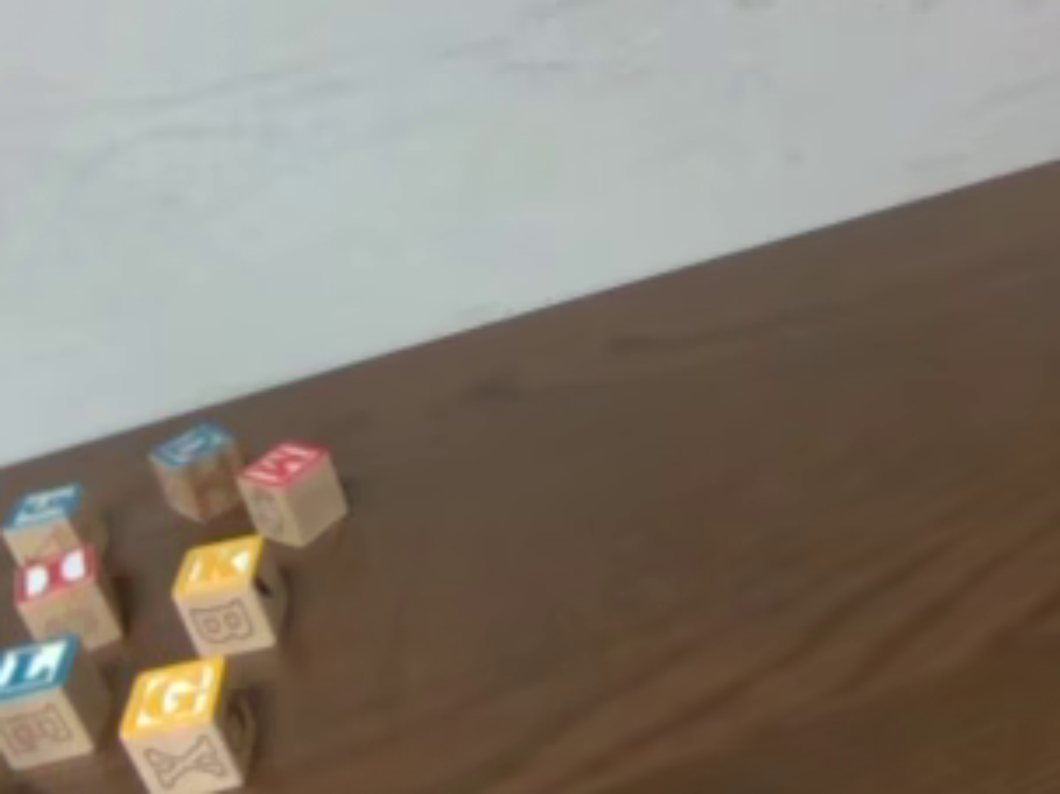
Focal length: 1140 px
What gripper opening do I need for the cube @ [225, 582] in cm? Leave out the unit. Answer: 4
